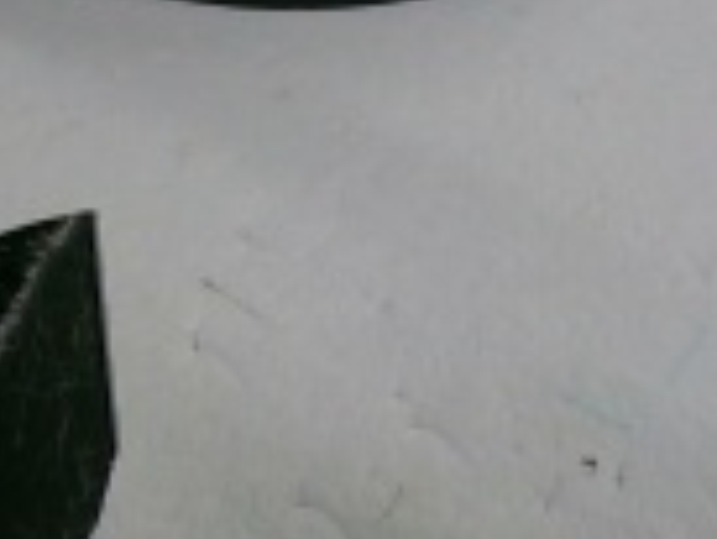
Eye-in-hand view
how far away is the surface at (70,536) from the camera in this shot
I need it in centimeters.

9.3 cm.

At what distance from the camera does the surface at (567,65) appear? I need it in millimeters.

202 mm.

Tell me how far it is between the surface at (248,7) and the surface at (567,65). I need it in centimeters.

5.9 cm.

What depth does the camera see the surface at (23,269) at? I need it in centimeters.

9.2 cm.

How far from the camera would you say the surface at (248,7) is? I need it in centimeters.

21.1 cm.

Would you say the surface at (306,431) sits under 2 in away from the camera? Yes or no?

No.

